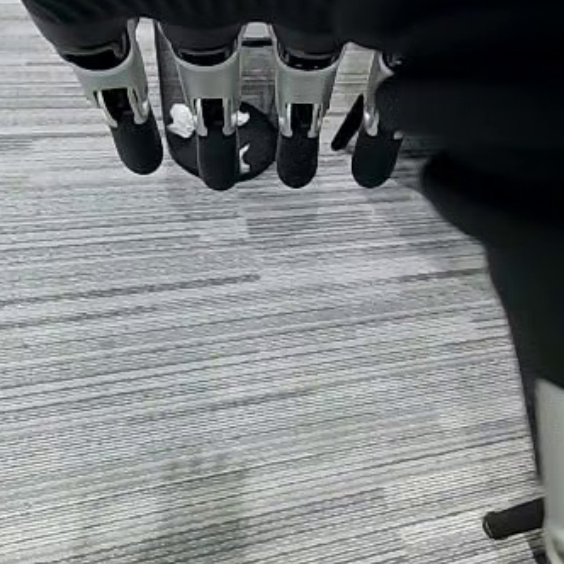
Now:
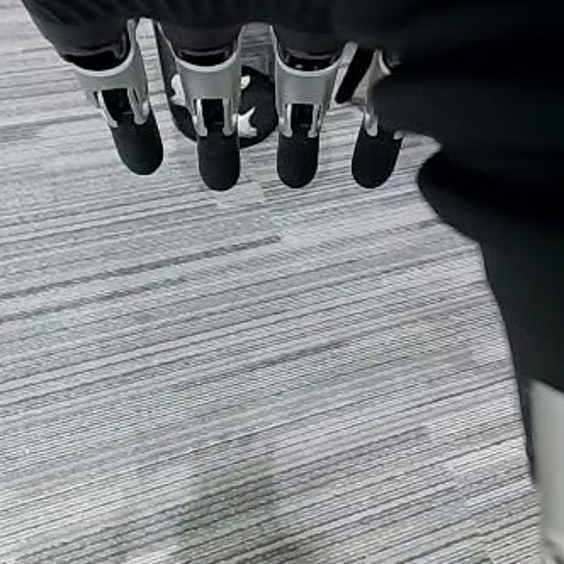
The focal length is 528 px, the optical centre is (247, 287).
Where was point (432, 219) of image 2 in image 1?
[412, 275]
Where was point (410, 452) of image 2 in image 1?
[363, 514]
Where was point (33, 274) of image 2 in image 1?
[2, 286]
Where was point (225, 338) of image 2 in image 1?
[189, 374]
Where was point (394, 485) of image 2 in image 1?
[344, 547]
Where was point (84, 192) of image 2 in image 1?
[67, 209]
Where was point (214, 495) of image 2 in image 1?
[155, 539]
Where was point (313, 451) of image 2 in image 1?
[265, 502]
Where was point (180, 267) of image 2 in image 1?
[154, 295]
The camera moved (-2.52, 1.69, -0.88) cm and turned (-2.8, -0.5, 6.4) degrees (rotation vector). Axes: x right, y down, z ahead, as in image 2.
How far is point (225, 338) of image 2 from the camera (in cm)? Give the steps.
In image 1: (189, 374)
Lens distortion: small
Without the rotation = (189, 374) rotated by (2.8, 0.5, -6.4) degrees = (203, 353)
Parallax in x = 203 - 225 = -22 px
Pixels from centre = 203 - 247 = -44 px
Depth = (focal length · move right - pixels from centre · move ahead) / parallax = (528 · (-2.52) - (-44) · (-0.88)) / (-22) = (-1330.56 - 38.72) / (-22) = -1369.28 / (-22) = 62.2 cm
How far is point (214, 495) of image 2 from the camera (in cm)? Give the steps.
In image 1: (155, 539)
Lens distortion: small
Without the rotation = (155, 539) rotated by (2.8, 0.5, -6.4) degrees = (188, 516)
Parallax in x = 188 - 214 = -26 px
Pixels from centre = 188 - 247 = -59 px
Depth = (focal length · move right - pixels from centre · move ahead) / parallax = (528 · (-2.52) - (-59) · (-0.88)) / (-26) = (-1330.56 - 51.92) / (-26) = -1382.48 / (-26) = 53.2 cm
